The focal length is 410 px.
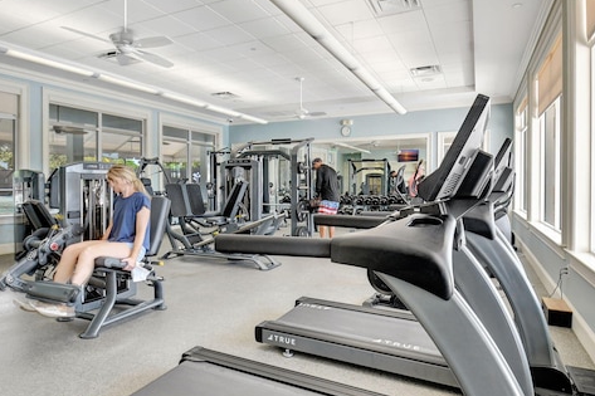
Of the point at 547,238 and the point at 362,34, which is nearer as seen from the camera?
the point at 547,238

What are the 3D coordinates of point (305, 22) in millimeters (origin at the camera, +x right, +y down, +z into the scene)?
(81, -1736, 4196)

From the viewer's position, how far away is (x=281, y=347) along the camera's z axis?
2725 mm

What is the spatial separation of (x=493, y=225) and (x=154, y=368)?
2.06 metres

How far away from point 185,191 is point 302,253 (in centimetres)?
575

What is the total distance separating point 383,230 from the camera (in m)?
0.97

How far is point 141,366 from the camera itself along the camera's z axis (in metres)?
2.51

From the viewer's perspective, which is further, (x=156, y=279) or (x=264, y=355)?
(x=156, y=279)

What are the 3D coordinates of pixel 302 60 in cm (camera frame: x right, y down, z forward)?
(9, -215, 664)

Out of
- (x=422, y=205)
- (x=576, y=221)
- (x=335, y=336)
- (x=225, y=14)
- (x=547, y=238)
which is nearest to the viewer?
(x=422, y=205)

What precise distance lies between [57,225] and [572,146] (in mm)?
4398

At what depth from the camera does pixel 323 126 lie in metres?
11.3

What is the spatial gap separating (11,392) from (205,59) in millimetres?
5434

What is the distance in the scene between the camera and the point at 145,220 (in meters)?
3.25

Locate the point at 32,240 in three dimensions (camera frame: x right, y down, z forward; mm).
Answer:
(-3033, 499, 4859)

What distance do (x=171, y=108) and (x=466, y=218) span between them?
30.4 ft

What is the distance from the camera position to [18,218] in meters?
6.79

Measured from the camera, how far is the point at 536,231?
485 cm

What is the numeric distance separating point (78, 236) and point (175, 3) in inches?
107

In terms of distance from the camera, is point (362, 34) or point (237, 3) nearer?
point (237, 3)

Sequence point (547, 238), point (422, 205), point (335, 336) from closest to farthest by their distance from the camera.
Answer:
point (422, 205) < point (335, 336) < point (547, 238)

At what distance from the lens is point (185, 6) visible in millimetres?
4760

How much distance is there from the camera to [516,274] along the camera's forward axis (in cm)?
198
